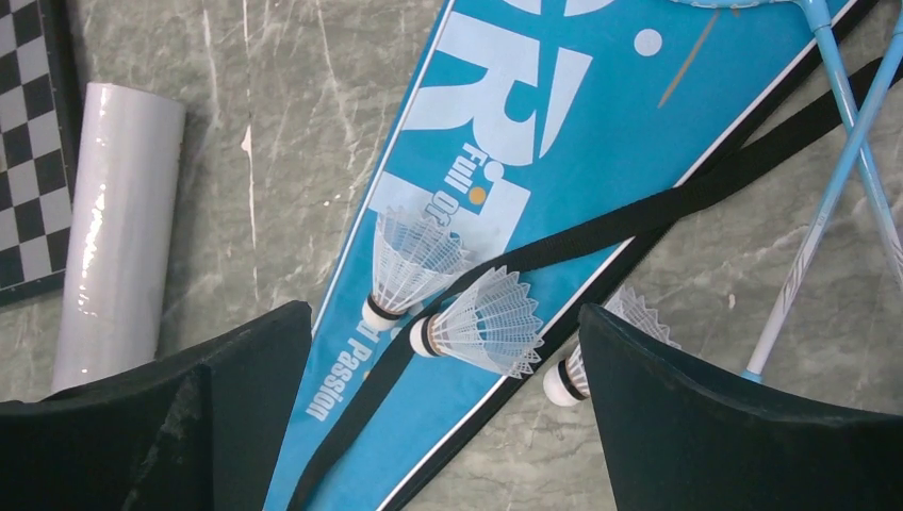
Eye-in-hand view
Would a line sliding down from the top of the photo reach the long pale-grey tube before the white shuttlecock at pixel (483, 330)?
Yes.
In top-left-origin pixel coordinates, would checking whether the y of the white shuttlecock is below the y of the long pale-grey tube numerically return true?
No.
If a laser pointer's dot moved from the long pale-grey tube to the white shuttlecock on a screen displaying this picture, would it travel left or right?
Right.
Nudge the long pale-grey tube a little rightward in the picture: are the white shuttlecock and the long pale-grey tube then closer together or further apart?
Closer together.
